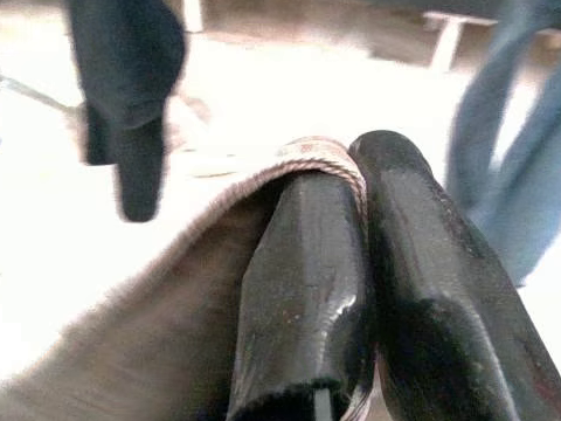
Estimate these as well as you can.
Operator: Would you say the spot at [9, 235] lies more than 0.5 m from where the camera is?
Robot: Yes
Operator: What's the camera depth reading for the spot at [62, 214]? (in m)
Robot: 0.961
Operator: So how far away from us is the spot at [60, 135] in this picture? (in m)
Robot: 1.103
Operator: Verify: the spot at [49, 204] has smaller depth from the camera than the spot at [282, 211].
Robot: No
Operator: What distance is the spot at [25, 283] from the camera at? (in m)
Robot: 0.874
